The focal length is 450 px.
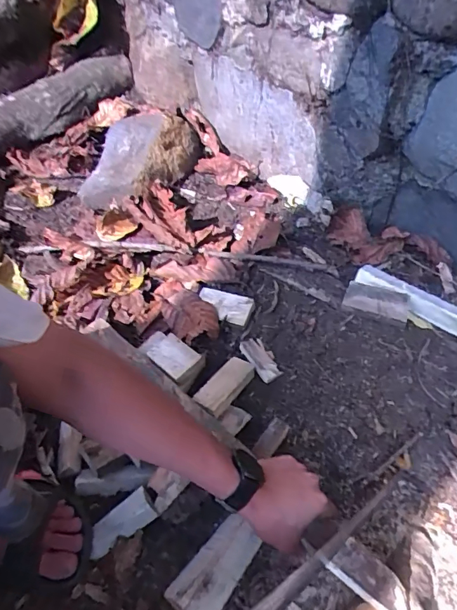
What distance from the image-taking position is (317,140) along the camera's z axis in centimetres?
86.7

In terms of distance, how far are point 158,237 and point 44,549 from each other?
54.1 centimetres

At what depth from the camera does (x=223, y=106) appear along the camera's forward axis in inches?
42.17

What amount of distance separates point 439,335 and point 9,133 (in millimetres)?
1072

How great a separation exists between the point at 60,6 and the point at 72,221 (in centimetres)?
62.3

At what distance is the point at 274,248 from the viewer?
2.805ft

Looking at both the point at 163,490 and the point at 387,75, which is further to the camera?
the point at 387,75

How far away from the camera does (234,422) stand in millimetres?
633

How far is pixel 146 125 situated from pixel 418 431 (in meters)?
0.87

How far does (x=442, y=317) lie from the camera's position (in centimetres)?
73.5

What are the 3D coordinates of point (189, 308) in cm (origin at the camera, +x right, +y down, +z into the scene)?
(-6.8, 0.6, 79.0)

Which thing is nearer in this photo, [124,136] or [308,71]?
[308,71]

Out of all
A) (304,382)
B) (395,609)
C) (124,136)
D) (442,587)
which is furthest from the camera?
(124,136)

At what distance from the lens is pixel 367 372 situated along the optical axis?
70.2 cm

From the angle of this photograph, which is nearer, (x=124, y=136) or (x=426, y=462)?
(x=426, y=462)

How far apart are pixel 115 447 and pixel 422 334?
51.7 cm

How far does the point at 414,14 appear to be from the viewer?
67.4cm

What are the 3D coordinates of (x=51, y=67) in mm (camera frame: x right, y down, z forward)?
(-465, -625, 1195)

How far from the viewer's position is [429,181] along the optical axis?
0.76m

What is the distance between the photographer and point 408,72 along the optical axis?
0.70 metres

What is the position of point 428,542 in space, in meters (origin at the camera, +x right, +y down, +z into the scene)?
(0.237, 0.281, 0.539)

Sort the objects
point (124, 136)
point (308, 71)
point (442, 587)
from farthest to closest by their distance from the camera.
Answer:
point (124, 136) > point (308, 71) > point (442, 587)

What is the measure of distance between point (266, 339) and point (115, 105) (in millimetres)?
820
